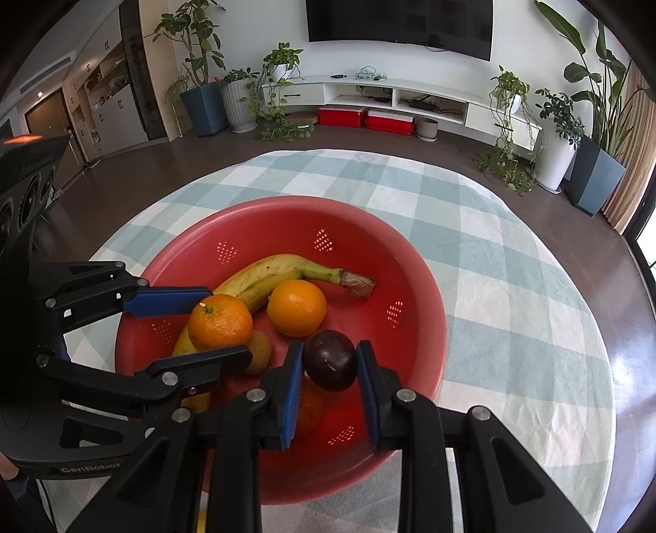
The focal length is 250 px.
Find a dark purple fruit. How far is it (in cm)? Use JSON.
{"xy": [329, 352], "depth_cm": 10.8}
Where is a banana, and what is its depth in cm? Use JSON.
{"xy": [253, 283], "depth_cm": 17.1}
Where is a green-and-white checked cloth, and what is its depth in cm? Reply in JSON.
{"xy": [527, 352], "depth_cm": 15.1}
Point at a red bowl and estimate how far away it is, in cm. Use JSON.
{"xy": [402, 319], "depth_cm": 14.0}
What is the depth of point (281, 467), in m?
0.090
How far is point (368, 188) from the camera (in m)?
0.288
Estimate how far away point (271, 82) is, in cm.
144.4
